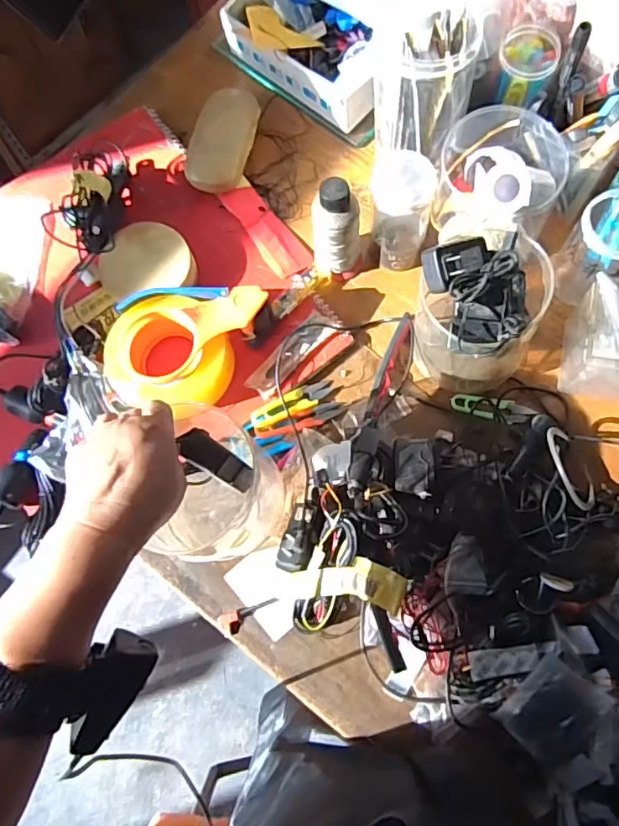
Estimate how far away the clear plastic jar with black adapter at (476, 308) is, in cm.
56.4
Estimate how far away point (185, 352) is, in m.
0.555
